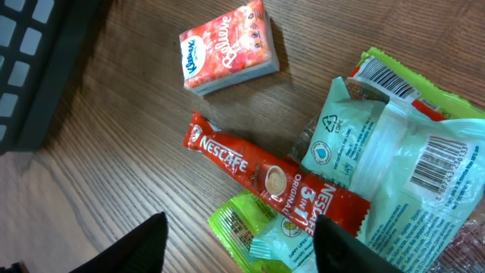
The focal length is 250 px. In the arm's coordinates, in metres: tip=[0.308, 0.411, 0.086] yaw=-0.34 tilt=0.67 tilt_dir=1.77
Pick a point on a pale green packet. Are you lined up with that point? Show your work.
Pale green packet: at (418, 177)
Spot straight below the gripper: (275, 206)
Error right in the picture ≈ 0.068 m
Error up in the picture ≈ 0.018 m
Picture right, in the arm's axes = (cos(yaw), sin(yaw)) = (cos(-0.34), sin(-0.34)) = (0.943, -0.333)
Picture up, in the arm's axes = (-sin(yaw), cos(yaw)) = (0.333, 0.943)
Move = error right · picture right + error up · picture up = 0.068 · (0.943, -0.333) + 0.018 · (0.333, 0.943) = (0.070, -0.006) m
New position = tip + move = (0.308, 0.411) + (0.070, -0.006) = (0.378, 0.405) m
Distance to move = √(0.070² + (-0.006)²) = 0.070 m
Lined up (within 0.02 m)? 0.070 ≥ 0.02, so no
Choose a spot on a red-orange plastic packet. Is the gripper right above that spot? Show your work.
Red-orange plastic packet: at (305, 197)
Spot straight below the gripper: (275, 206)
Error right in the picture ≈ 0.018 m
Error up in the picture ≈ 0.006 m
Picture right, in the arm's axes = (cos(yaw), sin(yaw)) = (cos(-0.34), sin(-0.34)) = (0.943, -0.333)
Picture up, in the arm's axes = (-sin(yaw), cos(yaw)) = (0.333, 0.943)
Move = error right · picture right + error up · picture up = 0.018 · (0.943, -0.333) + 0.006 · (0.333, 0.943) = (0.019, 0.000) m
New position = tip + move = (0.308, 0.411) + (0.019, 0.000) = (0.327, 0.411) m
Distance to move = √(0.019² + 0.000²) = 0.019 m
Lined up (within 0.02 m)? 0.019 < 0.02, so yes
